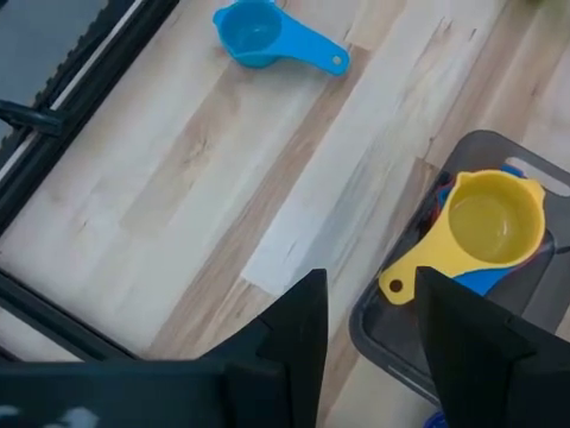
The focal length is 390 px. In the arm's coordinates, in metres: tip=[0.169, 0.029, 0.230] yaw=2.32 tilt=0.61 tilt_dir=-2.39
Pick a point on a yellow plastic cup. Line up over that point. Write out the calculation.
Yellow plastic cup: pixel (494, 224)
Spot straight below the gripper: (347, 310)
Offset right in the image ≈ 0.132 m
Offset up in the image ≈ 0.075 m
Image right, in the arm's axes = (cos(yaw), sin(yaw)) = (cos(2.32), sin(2.32)) = (-0.681, 0.732)
Image up, in the arm's axes = (-sin(yaw), cos(yaw)) = (-0.732, -0.681)
Move = offset right × image right + offset up × image up = 0.132 × (-0.681, 0.732) + 0.075 × (-0.732, -0.681) = (-0.145, 0.046) m
Target = tip + move = (0.169, 0.029) + (-0.145, 0.046) = (0.024, 0.075) m
Length of the move = √((-0.145)² + 0.046²) = 0.152 m
Lined up to begin with (within 0.02 m)? 0.152 ≥ 0.02, so no
